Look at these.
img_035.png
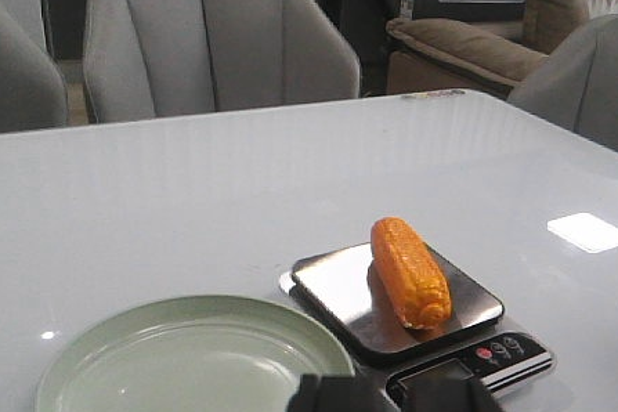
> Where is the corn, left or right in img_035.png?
right
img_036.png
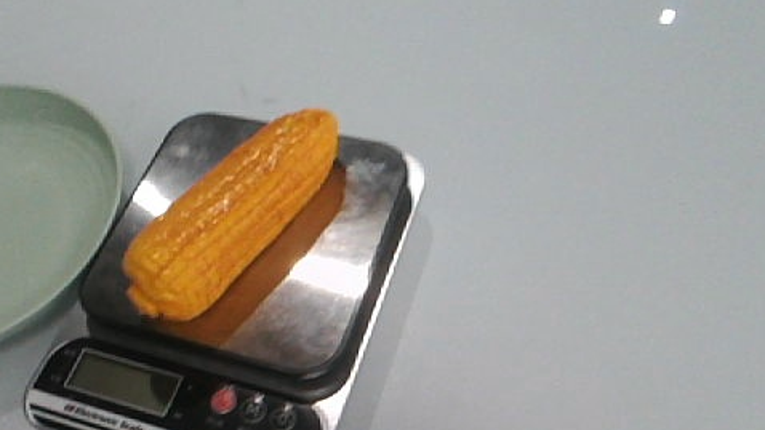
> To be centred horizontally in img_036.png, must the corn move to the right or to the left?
right
